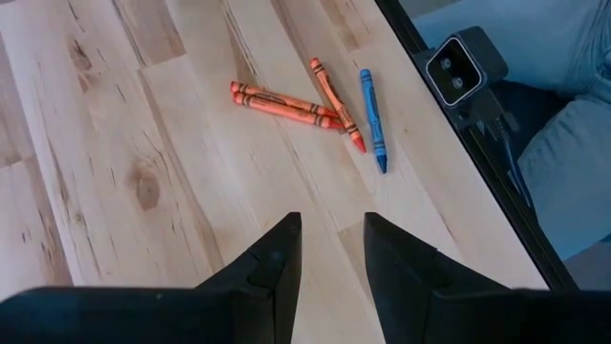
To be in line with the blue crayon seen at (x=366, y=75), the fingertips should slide 4.0 cm right.
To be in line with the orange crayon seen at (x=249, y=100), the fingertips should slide 5.8 cm left.
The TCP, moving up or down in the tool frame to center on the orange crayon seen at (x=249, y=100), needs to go 2.6 cm up.
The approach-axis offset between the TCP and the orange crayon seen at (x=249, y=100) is 16.1 cm.
